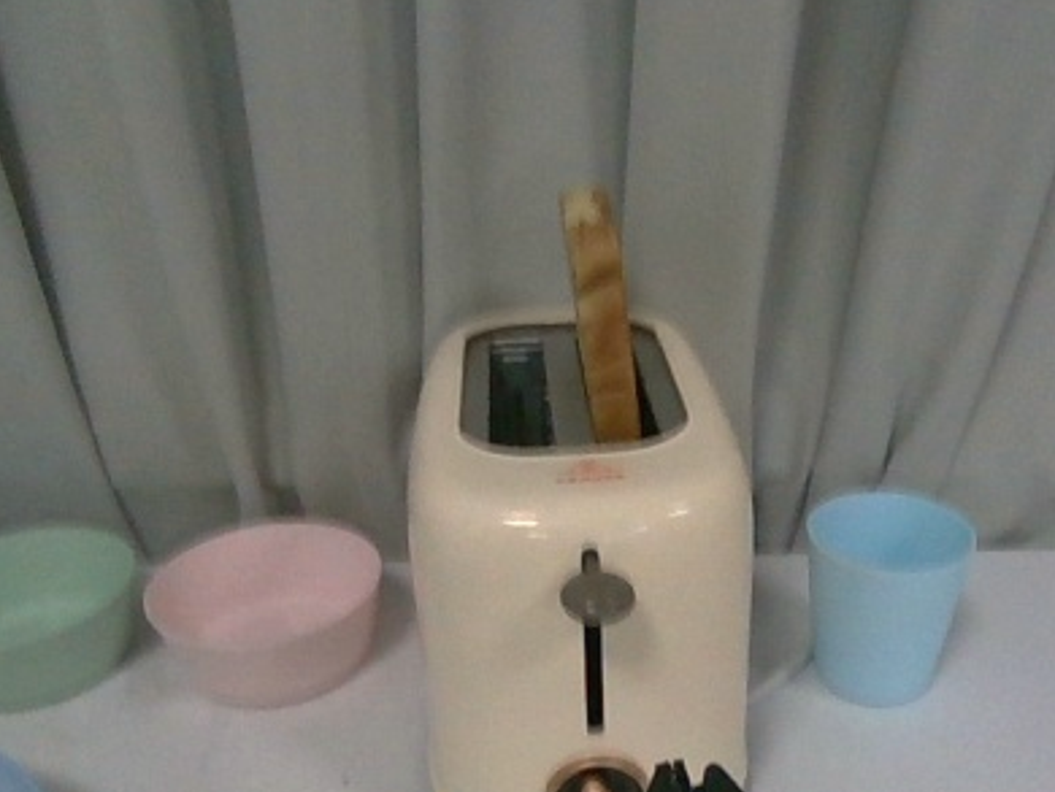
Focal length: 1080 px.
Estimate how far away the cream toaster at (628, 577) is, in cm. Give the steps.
True span: about 12.0 cm
Endpoints: (415, 577), (750, 577)
Apparent span = 750 - 415 = 335 px
Depth = focal length * true span / apparent span = 1080 * 12.0 / 335 = 38.7 cm
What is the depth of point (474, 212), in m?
0.520
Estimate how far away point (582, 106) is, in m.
0.498
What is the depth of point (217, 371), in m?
0.551
